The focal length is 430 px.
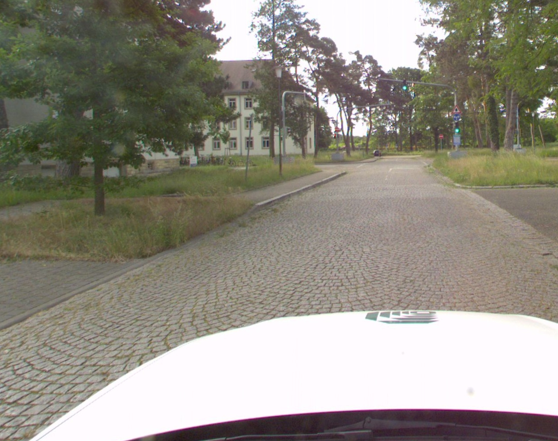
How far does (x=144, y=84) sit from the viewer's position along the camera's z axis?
37.2 ft

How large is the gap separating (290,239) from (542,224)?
4.78 meters

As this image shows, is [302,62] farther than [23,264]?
Yes

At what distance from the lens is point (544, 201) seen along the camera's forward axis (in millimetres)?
10086

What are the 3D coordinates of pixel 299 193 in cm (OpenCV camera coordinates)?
(85, -101, 1655)

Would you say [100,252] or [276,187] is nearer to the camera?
[100,252]

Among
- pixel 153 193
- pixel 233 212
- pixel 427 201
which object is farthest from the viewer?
pixel 153 193

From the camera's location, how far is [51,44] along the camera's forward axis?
10.8 m

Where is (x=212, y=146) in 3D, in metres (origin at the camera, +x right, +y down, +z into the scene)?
(-11.02, -13.15, 81.31)

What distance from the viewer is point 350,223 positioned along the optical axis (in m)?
8.79

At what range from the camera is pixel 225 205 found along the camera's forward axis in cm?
1106

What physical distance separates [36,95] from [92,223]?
359 centimetres

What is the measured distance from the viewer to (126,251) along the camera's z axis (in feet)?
26.2

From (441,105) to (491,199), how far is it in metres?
54.6

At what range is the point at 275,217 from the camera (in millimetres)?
10631

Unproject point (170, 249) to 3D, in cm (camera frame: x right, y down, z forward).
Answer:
(-174, 43, 842)

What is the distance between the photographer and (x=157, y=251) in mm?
8180

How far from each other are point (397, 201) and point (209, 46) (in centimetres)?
620

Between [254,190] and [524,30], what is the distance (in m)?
12.8

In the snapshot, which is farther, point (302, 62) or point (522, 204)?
point (302, 62)

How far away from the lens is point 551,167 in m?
15.7

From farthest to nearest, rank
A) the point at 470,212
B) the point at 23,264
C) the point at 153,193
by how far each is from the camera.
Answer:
the point at 153,193, the point at 470,212, the point at 23,264

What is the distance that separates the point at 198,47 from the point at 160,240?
4163 millimetres
